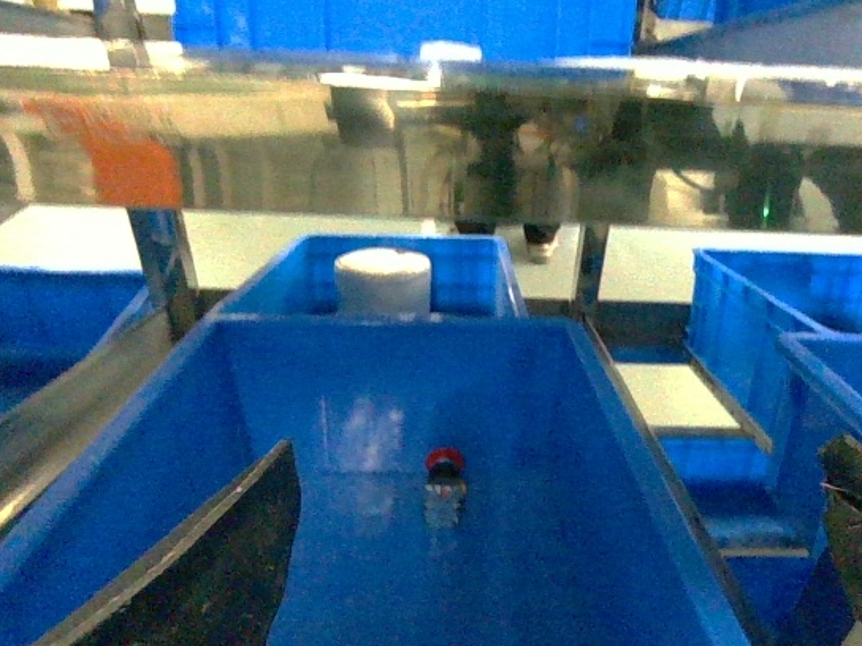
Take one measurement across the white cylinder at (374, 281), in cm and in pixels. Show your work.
Physical size ≈ 13.3 cm
Edge pixels: (336, 281), (430, 281)
Size in pixels = 430 - 336 = 94 px
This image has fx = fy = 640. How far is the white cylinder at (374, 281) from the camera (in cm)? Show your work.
Distance from the camera = focal length × physical size / size in pixels = 640 × 13.3 / 94 = 90.6 cm
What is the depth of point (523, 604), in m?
0.52
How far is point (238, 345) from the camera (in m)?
0.60
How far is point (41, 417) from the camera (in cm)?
66.3
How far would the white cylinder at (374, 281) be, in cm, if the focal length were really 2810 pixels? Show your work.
Distance from the camera = focal length × physical size / size in pixels = 2810 × 13.3 / 94 = 397.6 cm
